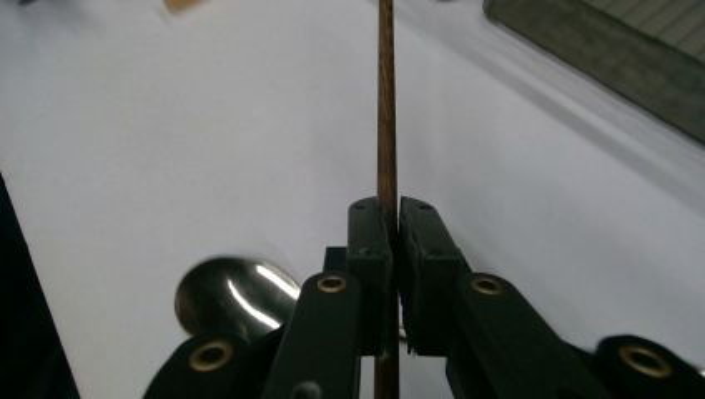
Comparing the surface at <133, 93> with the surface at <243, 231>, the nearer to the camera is the surface at <243, 231>.
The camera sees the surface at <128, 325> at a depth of 153 millimeters.
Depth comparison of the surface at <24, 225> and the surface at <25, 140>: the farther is the surface at <25, 140>.
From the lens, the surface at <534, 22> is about 187 millimeters away.
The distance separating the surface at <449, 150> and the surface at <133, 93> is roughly 193 millimeters.
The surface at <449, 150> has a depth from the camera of 173 millimeters.
